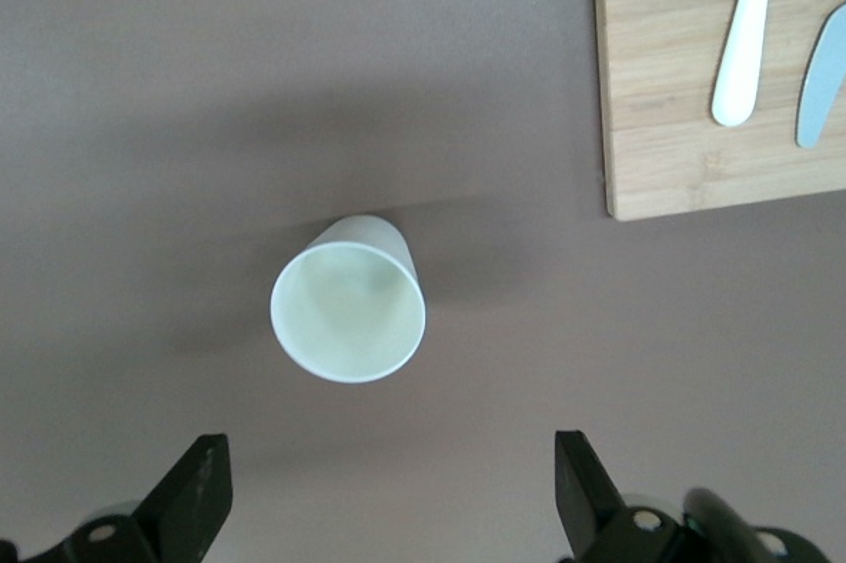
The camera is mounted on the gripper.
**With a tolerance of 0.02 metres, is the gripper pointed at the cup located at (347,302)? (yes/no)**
No.

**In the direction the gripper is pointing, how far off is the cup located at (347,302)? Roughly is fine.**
0.17 metres forward.

